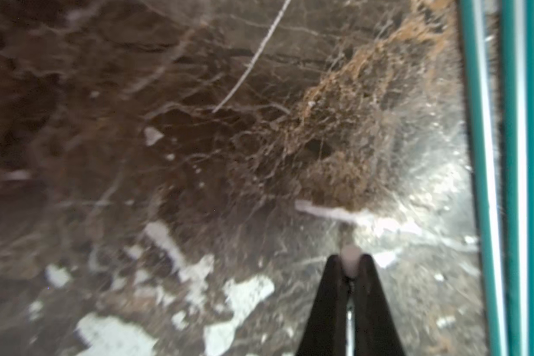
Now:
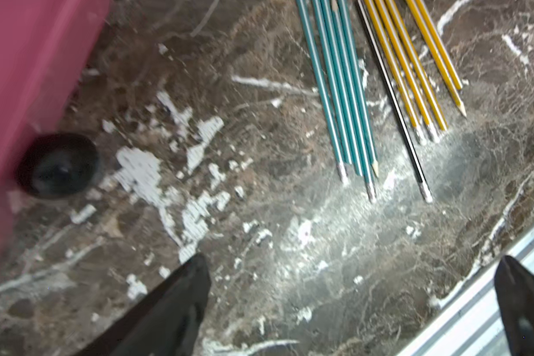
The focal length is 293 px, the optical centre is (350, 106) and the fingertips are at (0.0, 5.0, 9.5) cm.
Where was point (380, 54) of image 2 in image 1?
out of view
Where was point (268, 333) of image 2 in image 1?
out of view
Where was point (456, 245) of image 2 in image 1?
out of view
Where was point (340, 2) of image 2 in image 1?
out of view
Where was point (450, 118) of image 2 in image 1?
out of view
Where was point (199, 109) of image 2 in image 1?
[227, 259]
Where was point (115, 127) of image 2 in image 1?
[70, 279]
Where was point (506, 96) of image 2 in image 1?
out of view
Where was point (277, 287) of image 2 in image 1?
out of view
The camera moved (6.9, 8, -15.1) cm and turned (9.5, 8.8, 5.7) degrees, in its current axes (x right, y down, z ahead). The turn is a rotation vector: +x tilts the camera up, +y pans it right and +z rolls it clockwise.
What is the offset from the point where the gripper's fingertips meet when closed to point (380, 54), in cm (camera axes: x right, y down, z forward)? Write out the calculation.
In image 1: out of view, so can't triangulate
Estimated depth ≈ 27.4 cm
Right of the camera ≈ 2.8 cm
Down from the camera ≈ -4.6 cm
Offset = (right, down, depth) - fingertips = (2.8, -4.6, 27.4) - (0.0, 5.0, 9.5) = (2.8, -9.6, 17.9) cm
Between the fingers? no
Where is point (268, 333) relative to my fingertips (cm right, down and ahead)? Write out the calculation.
In image 1: out of view, so can't triangulate
Estimated depth ≈ 26.6 cm
Right of the camera ≈ -7.4 cm
Down from the camera ≈ 19.4 cm
Offset = (right, down, depth) - fingertips = (-7.4, 19.4, 26.6) - (0.0, 5.0, 9.5) = (-7.4, 14.4, 17.1) cm
Between the fingers? no
